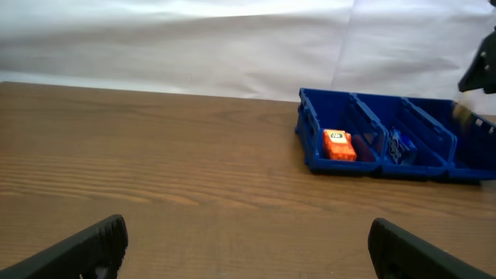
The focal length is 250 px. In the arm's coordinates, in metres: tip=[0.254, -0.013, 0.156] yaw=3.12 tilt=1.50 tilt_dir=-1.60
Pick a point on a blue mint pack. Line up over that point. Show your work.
Blue mint pack: pixel (401, 148)
Where the gripper would land: below the picture
Gap right in the picture ≈ 0.247 m
Gap up in the picture ≈ 0.282 m
Picture right, in the arm's axes = (cos(yaw), sin(yaw)) = (cos(3.12), sin(3.12)) = (-1.000, 0.022)
Picture up, in the arm's axes = (-sin(yaw), cos(yaw)) = (-0.022, -1.000)
Move = gap right × picture right + gap up × picture up = 0.247 × (-1.000, 0.022) + 0.282 × (-0.022, -1.000) = (-0.253, -0.277) m
Target = tip + move = (0.254, -0.013) + (-0.253, -0.277) = (0.001, -0.290) m
Length of the move = √((-0.253)² + (-0.277)²) = 0.375 m
Lined up before moving (within 0.02 m)? 0.375 ≥ 0.02, so no
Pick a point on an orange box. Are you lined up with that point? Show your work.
Orange box: pixel (336, 142)
Where the gripper would land: below the picture
Gap right in the picture ≈ 0.137 m
Gap up in the picture ≈ 0.269 m
Picture right, in the arm's axes = (cos(yaw), sin(yaw)) = (cos(3.12), sin(3.12)) = (-1.000, 0.022)
Picture up, in the arm's axes = (-sin(yaw), cos(yaw)) = (-0.022, -1.000)
Move = gap right × picture right + gap up × picture up = 0.137 × (-1.000, 0.022) + 0.269 × (-0.022, -1.000) = (-0.143, -0.266) m
Target = tip + move = (0.254, -0.013) + (-0.143, -0.266) = (0.111, -0.279) m
Length of the move = √((-0.143)² + (-0.266)²) = 0.302 m
Lined up (within 0.02 m)? 0.302 ≥ 0.02, so no
